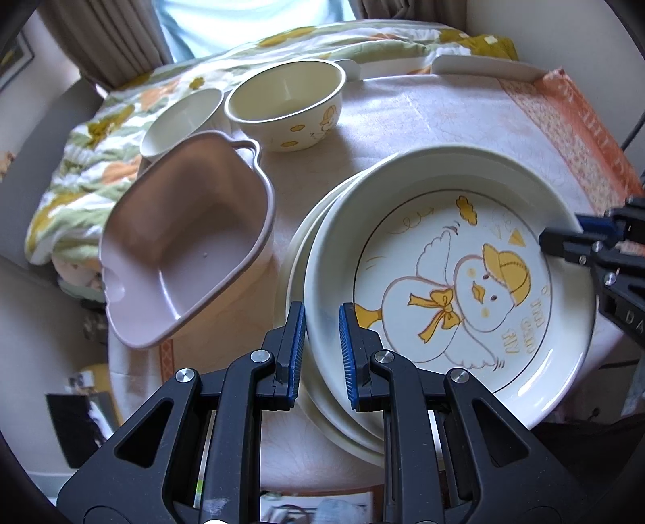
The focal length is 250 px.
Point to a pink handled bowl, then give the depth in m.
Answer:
(182,258), 0.195 m

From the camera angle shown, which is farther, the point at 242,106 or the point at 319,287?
the point at 242,106

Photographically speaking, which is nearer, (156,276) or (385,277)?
(385,277)

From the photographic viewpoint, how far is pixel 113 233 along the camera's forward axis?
0.522 feet

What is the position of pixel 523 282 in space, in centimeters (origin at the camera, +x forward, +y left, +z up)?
(11.9, -12.7, -2.3)

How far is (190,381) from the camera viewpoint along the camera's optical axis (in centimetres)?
6.1

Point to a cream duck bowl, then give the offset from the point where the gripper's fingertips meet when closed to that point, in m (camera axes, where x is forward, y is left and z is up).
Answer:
(286, 105), offset (0.104, 0.038, 0.186)

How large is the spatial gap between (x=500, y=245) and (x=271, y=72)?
26.0 cm

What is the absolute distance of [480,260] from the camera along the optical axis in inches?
5.18

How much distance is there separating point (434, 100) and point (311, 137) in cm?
16.6

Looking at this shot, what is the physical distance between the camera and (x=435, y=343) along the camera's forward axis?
12.0 centimetres

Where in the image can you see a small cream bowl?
(182, 121)

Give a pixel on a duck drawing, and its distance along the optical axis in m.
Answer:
(456, 278), 0.132 m

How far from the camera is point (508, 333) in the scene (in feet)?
0.365

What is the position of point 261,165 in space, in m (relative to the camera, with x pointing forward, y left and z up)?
(0.225, 0.058, 0.077)

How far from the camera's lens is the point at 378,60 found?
0.501 m

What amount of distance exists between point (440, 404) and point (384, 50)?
724mm

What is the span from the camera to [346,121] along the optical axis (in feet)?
0.769

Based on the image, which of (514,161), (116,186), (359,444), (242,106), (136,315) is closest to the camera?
(359,444)

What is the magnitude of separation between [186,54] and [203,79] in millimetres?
648

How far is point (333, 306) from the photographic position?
0.127 m
